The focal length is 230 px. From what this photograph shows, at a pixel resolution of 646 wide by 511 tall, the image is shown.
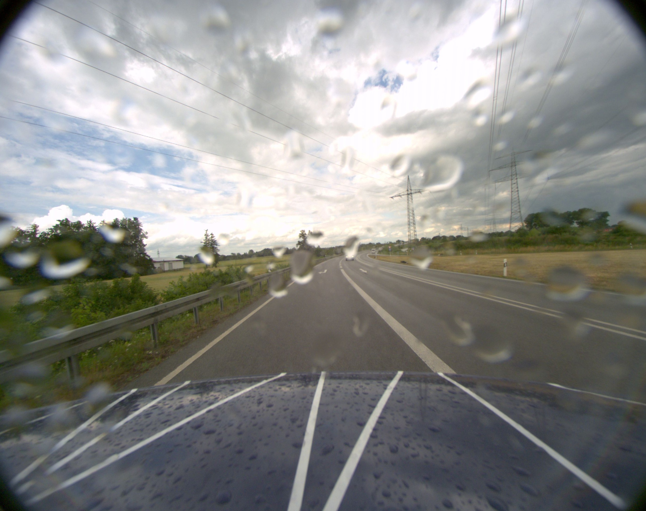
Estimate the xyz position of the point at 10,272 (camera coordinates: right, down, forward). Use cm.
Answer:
(-10735, 508, 7767)

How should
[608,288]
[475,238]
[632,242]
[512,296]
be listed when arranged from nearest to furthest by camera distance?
[512,296] → [608,288] → [632,242] → [475,238]

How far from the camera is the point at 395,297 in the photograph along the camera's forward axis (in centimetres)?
857

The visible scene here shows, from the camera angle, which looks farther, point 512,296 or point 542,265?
point 542,265

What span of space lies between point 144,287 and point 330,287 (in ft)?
25.2

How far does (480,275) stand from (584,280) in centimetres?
446

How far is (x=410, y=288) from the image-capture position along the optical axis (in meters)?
10.5

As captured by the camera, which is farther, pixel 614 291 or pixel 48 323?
pixel 614 291

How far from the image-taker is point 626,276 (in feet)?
36.5

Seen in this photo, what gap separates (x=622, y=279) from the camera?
1055 cm

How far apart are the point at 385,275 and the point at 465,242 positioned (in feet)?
224

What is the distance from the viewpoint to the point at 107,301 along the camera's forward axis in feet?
22.4

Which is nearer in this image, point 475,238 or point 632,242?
point 632,242

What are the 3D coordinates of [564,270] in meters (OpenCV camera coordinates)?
(16.14, 0.84, 15.24)

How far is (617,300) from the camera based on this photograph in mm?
6897

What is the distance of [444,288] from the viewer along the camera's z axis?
10298 millimetres

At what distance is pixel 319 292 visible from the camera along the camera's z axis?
398 inches

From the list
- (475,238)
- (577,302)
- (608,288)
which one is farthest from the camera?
(475,238)

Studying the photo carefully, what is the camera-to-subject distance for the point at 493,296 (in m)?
8.05

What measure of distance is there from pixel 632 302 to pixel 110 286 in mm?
16221

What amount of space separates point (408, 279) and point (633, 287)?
343 inches

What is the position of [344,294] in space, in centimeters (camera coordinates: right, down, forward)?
(86, 152, 958)

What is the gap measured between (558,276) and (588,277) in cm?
129
